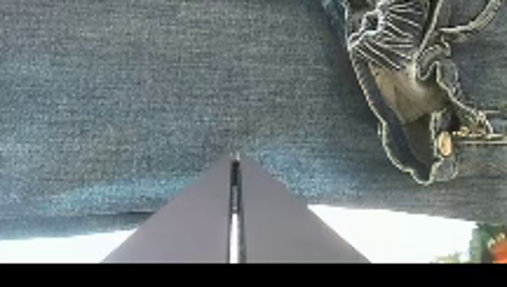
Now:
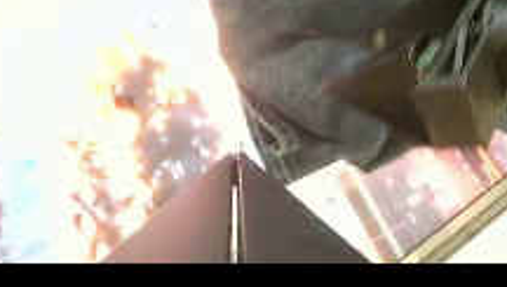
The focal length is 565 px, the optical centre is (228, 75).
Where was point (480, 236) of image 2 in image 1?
out of view
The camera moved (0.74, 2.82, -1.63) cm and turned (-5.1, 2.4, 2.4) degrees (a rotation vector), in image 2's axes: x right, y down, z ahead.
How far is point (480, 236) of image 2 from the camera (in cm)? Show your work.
Match in image 1: out of view, so can't triangulate
Depth ~ 51.4 cm
